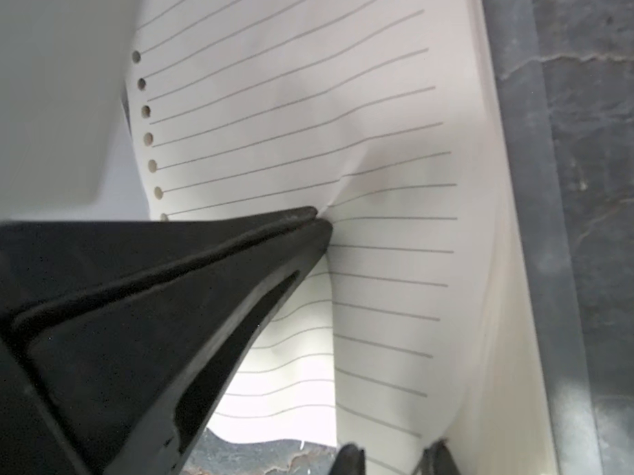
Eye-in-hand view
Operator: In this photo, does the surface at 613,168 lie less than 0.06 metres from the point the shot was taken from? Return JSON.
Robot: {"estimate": false}
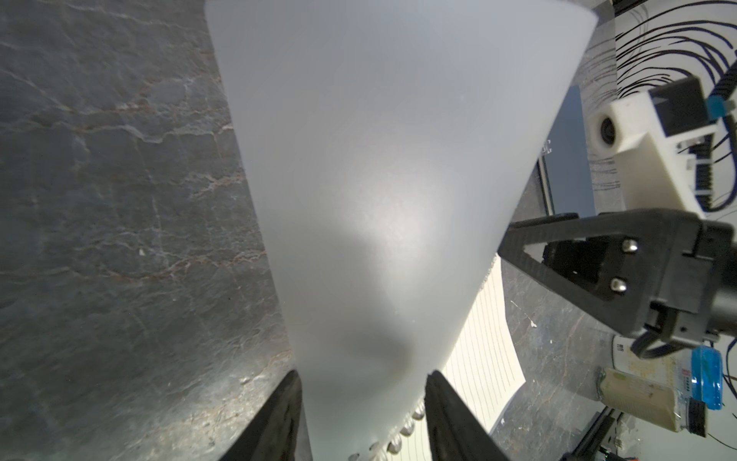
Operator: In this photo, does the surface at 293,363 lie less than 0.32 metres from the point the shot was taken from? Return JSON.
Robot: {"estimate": true}
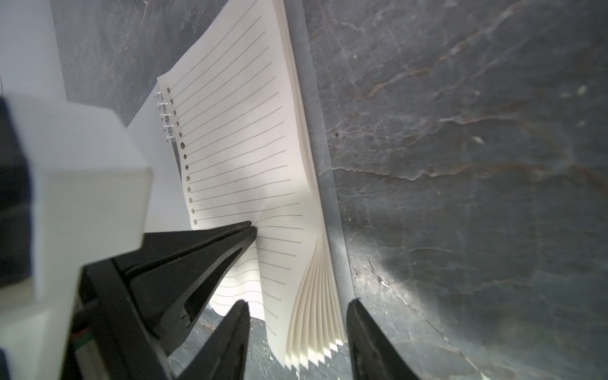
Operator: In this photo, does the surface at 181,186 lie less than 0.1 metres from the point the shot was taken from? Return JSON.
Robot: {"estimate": false}
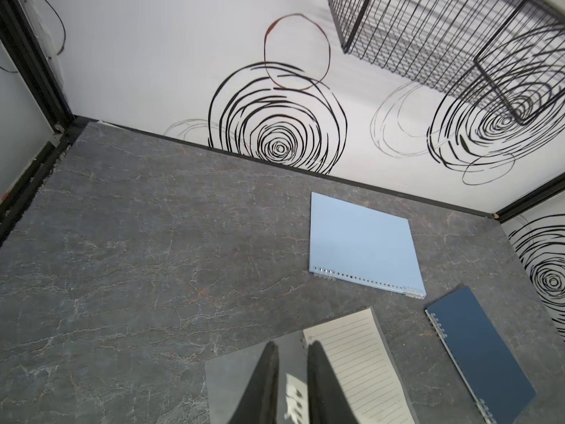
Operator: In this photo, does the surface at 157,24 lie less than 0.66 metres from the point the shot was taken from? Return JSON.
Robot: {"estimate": true}
